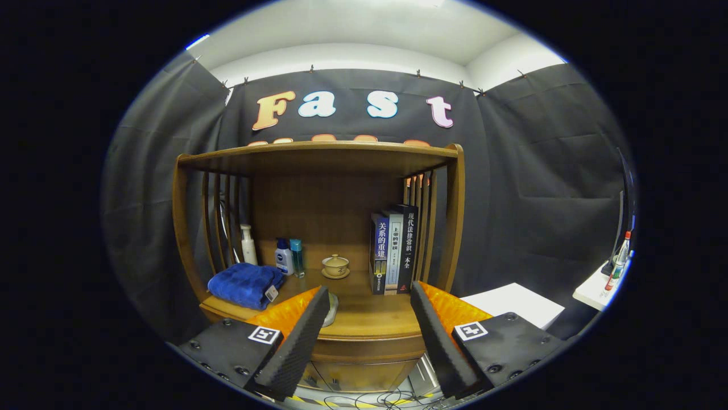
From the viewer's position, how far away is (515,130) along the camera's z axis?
870 mm

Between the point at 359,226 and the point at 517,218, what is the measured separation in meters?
1.010

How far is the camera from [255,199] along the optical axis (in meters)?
0.600

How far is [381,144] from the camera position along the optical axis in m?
0.263

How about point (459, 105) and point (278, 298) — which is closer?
point (278, 298)

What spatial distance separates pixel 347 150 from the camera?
10.73 inches

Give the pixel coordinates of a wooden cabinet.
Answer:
(318, 165)

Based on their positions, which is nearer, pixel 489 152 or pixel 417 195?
pixel 417 195

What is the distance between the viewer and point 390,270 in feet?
1.532

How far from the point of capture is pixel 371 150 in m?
0.272

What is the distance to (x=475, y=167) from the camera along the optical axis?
1050 mm

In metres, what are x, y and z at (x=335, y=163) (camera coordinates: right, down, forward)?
(-0.073, -0.122, 0.383)

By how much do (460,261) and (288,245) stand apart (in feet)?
3.388

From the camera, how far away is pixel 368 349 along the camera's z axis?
0.941 feet

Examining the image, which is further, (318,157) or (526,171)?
(526,171)

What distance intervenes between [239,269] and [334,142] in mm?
477

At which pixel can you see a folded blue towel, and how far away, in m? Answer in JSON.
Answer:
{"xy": [244, 283], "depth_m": 0.358}

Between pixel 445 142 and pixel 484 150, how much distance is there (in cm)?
33.5

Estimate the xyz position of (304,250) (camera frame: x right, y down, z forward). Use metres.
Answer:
(-0.238, 0.157, 0.640)

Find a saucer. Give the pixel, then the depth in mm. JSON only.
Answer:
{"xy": [335, 275], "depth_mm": 563}

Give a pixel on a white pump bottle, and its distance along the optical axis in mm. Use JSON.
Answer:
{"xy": [248, 244], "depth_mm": 515}
